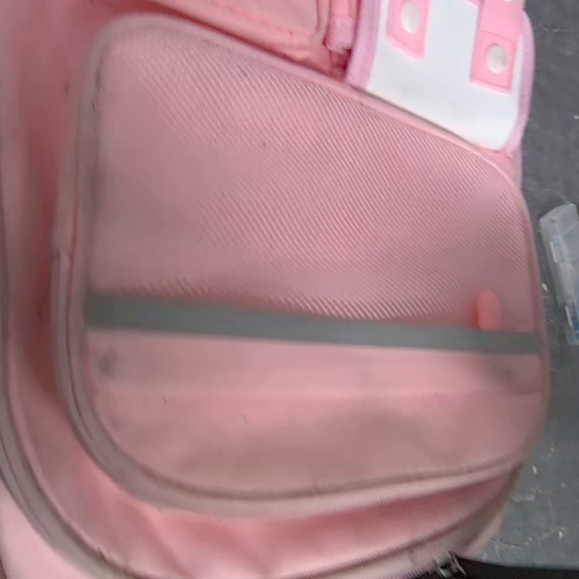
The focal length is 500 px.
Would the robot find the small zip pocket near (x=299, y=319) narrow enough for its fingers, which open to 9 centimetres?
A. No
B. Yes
A
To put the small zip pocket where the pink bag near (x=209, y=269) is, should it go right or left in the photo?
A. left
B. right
A
